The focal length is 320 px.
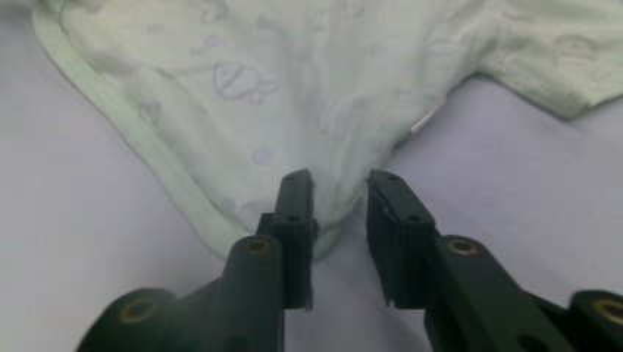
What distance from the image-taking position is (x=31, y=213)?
4.87 inches

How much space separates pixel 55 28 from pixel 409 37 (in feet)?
0.588

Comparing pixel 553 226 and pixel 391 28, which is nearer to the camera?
pixel 553 226

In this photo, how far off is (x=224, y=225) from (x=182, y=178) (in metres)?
0.028

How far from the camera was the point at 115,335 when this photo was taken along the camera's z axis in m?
0.051

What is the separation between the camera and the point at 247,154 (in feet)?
0.367

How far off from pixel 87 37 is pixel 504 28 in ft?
0.646

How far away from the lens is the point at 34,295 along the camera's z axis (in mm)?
110

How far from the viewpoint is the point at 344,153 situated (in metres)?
0.104

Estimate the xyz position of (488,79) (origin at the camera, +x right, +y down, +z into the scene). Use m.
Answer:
(0.077, -0.042, 0.138)

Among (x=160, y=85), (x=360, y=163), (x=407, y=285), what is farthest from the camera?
(x=160, y=85)

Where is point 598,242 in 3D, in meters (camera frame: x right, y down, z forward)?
(0.097, 0.023, 0.107)

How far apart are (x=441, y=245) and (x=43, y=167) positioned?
15.5cm

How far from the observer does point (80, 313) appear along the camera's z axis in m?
0.107

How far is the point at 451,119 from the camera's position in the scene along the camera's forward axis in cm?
13.1

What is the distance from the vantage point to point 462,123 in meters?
0.129

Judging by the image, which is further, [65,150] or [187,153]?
[65,150]
